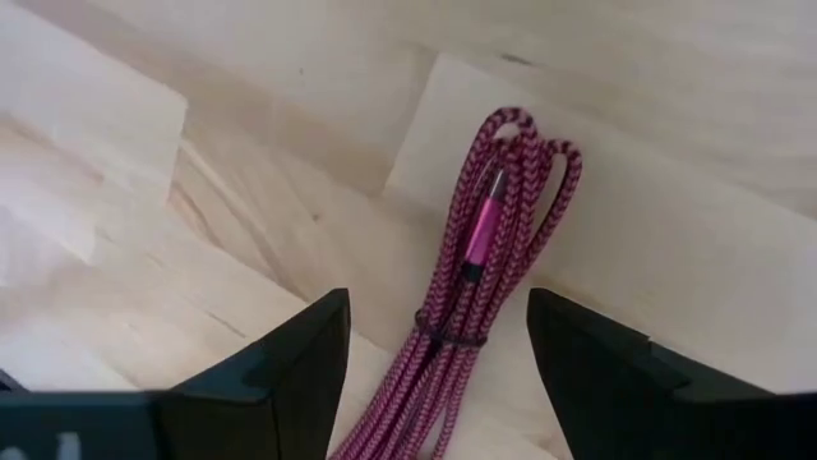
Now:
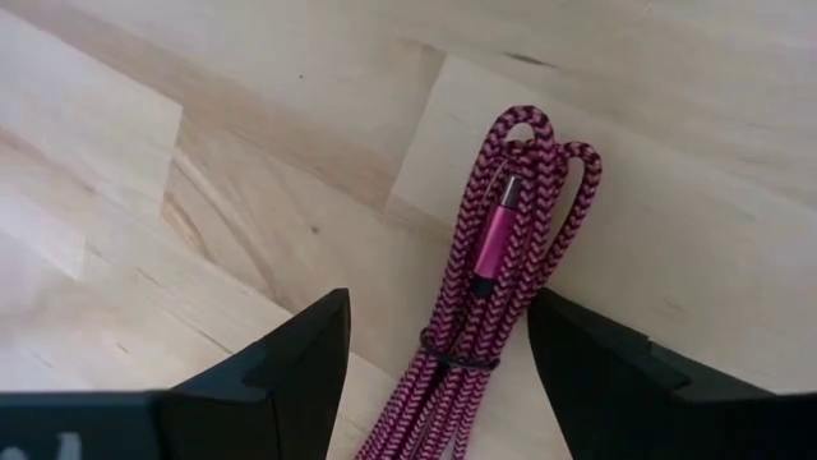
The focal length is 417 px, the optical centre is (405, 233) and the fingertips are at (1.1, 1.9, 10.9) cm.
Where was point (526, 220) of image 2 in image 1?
[512, 211]
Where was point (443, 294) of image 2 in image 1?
[436, 278]
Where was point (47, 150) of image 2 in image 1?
[54, 137]
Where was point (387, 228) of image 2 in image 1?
[383, 215]
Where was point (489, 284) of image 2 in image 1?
[478, 269]
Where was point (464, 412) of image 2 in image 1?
[454, 385]
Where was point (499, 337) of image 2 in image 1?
[486, 317]
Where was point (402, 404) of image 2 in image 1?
[398, 378]
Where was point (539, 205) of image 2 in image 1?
[524, 197]
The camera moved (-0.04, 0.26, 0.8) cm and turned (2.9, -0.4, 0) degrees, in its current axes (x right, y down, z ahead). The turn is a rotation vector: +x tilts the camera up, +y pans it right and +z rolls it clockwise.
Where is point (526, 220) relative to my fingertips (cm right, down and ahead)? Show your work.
Match in image 1: (512, 211)
Lens distortion: small
Corrected for the turn = (512, 211) rotated by (-2.9, 0.4, 0) degrees = (515, 232)
Parallax in y = 232 − 220 = 12 px
Pixels from centre = 232 − 233 = -1 px
Depth = (focal length × move down − pixels from centre × move ahead) / parallax = (417 × 0.26 − (-1) × 0.8) / 12 = (108.42 − (-0.8)) / 12 = 109.22 / 12 = 9.1 cm
Right of the camera = (x − centre x) × depth / focal length = (526 − 405) × 9.1 / 417 = 2.6 cm
Down from the camera = (y − centre y) × depth / focal length = (220 − 233) × 9.1 / 417 = -0.3 cm
From the fingertips = (right, down, depth) − fingertips = (2.6, -0.3, 9.1) − (1.1, 1.9, 10.9) = (1.5, -2.2, -1.8) cm
If I closed now, would that point be between the fingertips? no
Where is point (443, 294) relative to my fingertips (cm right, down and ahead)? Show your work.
Match in image 1: (436, 278)
Lens distortion: small
Corrected for the turn = (436, 278) rotated by (-2.9, 0.4, 0) degrees = (439, 300)
Parallax in y = 300 − 294 = 6 px, too small to triangulate
Depth by eye ≈ 10.3 cm
Right of the camera = (x − centre x) × depth / focal length = (443 − 405) × 10.3 / 417 = 0.9 cm
Down from the camera = (y − centre y) × depth / focal length = (294 − 233) × 10.3 / 417 = 1.5 cm
From the fingertips = (right, down, depth) − fingertips = (0.9, 1.5, 10.3) − (1.1, 1.9, 10.9) = (-0.2, -0.4, -0.6) cm
If I closed now, would that point be between the fingertips? yes
